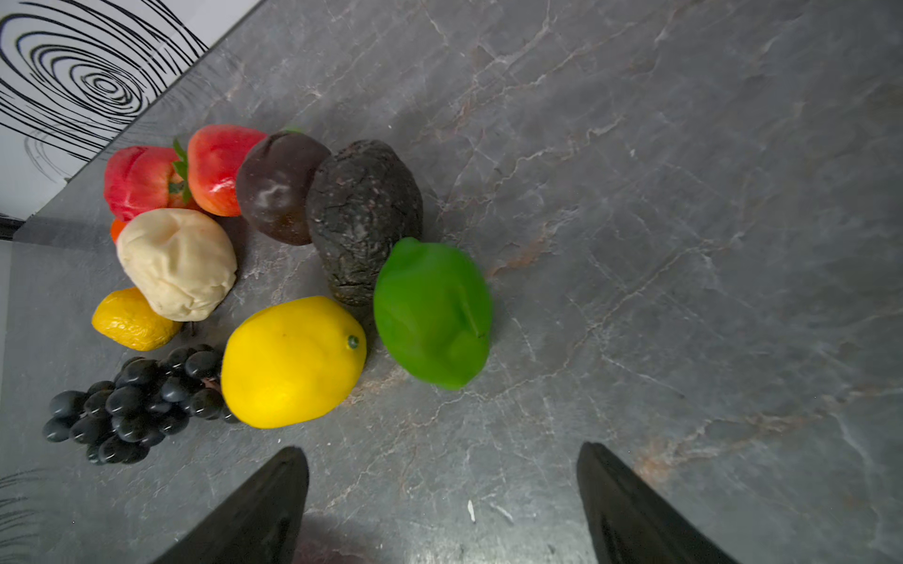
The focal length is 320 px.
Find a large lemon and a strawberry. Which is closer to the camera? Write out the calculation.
Large lemon: pixel (296, 353), depth ~ 15.3 cm
Strawberry: pixel (221, 145), depth ~ 21.4 cm
Depths: 15.3 < 21.4
Closer to the camera: large lemon
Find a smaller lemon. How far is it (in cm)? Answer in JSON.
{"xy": [123, 320], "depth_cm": 24.6}
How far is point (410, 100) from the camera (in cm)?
20.1
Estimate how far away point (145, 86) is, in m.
0.39
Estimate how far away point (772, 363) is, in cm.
11.7
